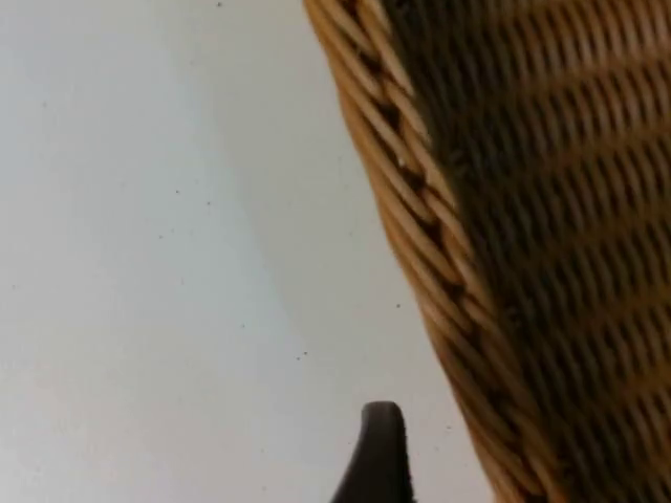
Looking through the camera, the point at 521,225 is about 207 mm away.
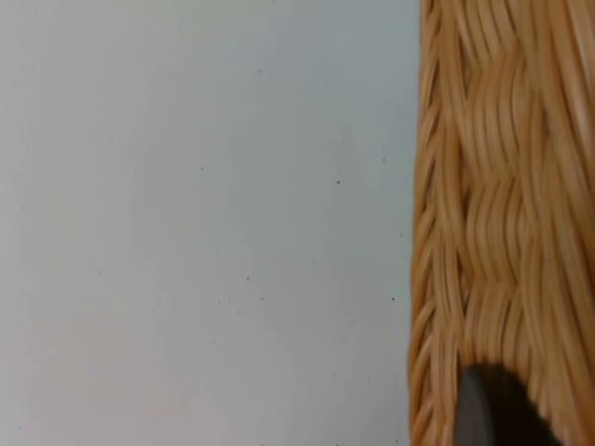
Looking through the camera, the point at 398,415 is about 257 mm away.
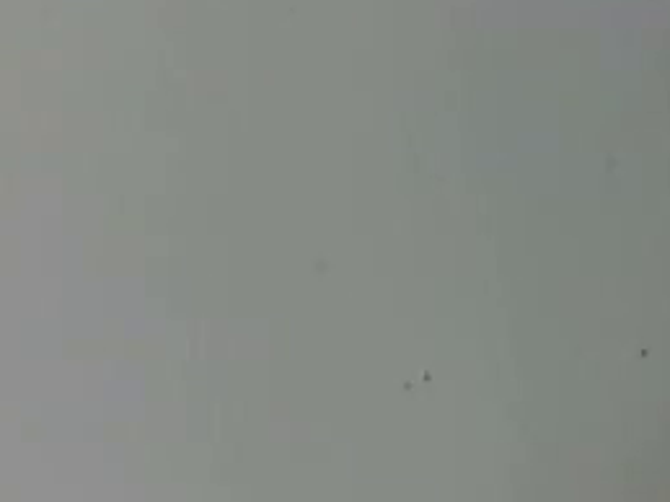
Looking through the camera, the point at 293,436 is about 204 mm away.
